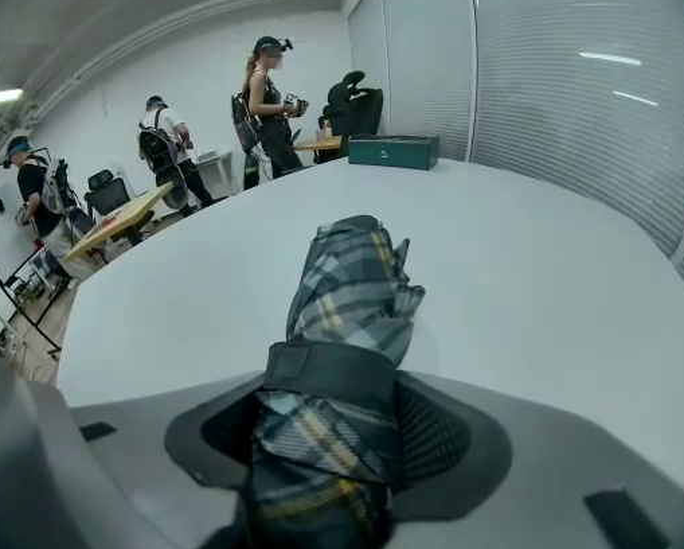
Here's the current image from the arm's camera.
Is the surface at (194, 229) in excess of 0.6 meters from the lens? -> no
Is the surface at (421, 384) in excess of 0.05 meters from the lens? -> yes
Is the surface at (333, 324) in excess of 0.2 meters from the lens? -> no
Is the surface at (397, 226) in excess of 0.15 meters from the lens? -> yes
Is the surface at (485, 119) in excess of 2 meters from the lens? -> no
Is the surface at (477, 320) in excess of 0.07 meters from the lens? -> yes
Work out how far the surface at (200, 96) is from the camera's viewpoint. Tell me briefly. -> The z-distance from the camera to the surface at (200, 96) is 1.676 meters.
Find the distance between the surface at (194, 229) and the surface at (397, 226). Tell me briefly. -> The distance from the surface at (194, 229) to the surface at (397, 226) is 0.347 meters.
